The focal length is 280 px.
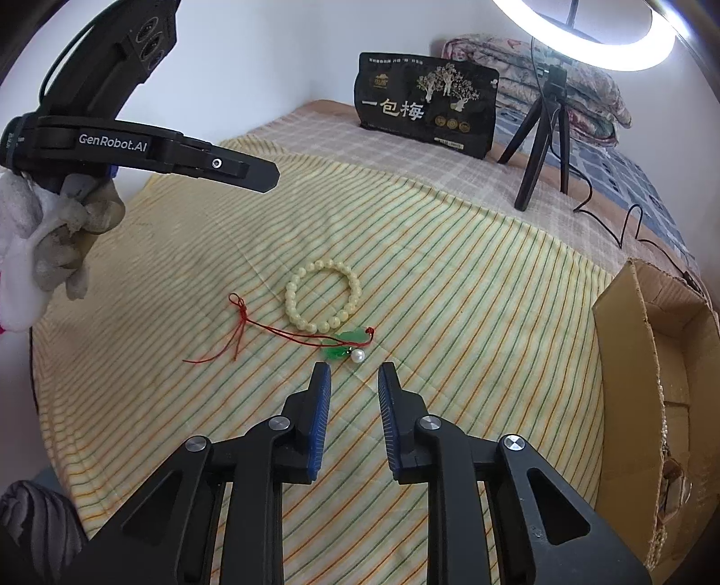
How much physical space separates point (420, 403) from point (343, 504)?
0.077m

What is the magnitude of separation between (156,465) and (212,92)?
1.723ft

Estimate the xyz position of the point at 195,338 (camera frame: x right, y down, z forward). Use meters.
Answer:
(-0.114, 0.028, 0.175)

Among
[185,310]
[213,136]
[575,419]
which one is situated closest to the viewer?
[575,419]

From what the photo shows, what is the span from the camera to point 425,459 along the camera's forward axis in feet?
0.218

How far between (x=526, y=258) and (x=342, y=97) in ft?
2.050

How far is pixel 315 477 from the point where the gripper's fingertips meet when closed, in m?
0.066

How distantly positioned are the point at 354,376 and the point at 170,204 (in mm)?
319

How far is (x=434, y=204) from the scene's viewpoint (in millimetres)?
262

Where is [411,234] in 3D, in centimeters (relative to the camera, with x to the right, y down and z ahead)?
(5.0, -5.6, 23.2)

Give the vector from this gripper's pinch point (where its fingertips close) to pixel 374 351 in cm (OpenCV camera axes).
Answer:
(1.1, -0.5, 3.7)

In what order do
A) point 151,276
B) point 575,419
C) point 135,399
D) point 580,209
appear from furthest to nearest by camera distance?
point 580,209 → point 151,276 → point 135,399 → point 575,419

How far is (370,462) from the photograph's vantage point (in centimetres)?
12.6

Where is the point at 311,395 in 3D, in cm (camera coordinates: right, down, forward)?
(-1.5, 3.4, 9.3)

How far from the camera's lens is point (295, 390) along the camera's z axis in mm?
152

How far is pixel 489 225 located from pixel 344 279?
155 mm

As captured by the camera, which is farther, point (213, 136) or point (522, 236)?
point (213, 136)

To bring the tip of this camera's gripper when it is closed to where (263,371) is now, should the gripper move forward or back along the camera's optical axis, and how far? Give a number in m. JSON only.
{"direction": "forward", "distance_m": 0.031}

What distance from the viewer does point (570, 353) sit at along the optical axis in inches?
6.08

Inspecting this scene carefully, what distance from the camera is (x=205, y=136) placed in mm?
378

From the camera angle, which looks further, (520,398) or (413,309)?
(413,309)

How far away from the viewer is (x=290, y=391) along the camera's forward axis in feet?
0.498

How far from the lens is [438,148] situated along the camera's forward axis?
360mm

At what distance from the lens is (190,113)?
32.7 cm

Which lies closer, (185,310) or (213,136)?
(185,310)

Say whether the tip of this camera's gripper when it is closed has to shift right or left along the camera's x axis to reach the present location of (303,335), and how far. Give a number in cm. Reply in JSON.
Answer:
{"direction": "left", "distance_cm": 3.3}

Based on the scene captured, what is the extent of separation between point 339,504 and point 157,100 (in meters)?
0.537
